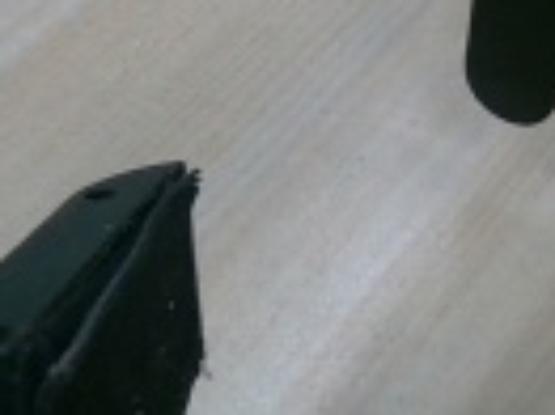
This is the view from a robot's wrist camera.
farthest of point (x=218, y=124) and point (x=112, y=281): Point (x=218, y=124)
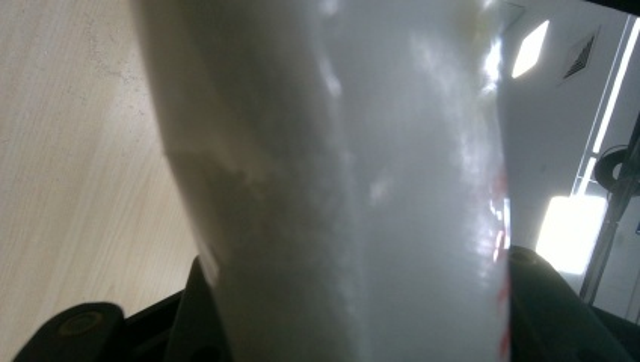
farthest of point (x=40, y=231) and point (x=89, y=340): Point (x=40, y=231)
